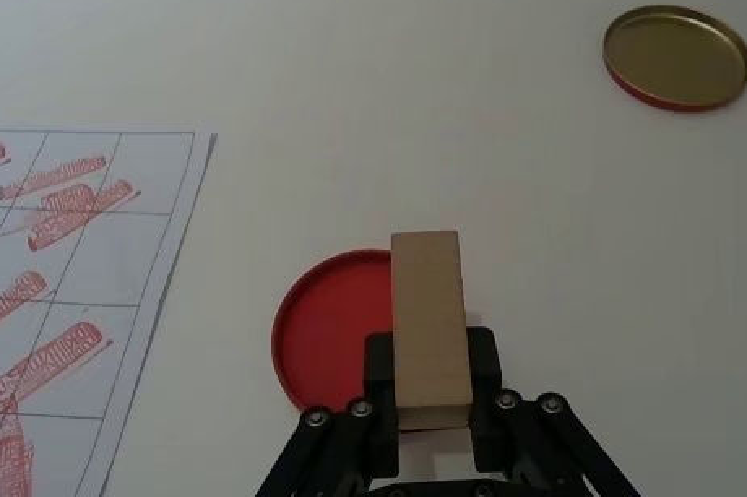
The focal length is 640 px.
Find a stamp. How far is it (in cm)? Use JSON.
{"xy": [429, 322], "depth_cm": 16.4}
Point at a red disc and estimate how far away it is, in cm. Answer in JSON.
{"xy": [325, 340], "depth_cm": 21.9}
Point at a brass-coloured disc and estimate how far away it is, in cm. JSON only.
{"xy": [674, 57], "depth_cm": 30.1}
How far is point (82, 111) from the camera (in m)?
0.29
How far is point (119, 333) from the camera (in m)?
0.23
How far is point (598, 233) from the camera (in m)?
0.25
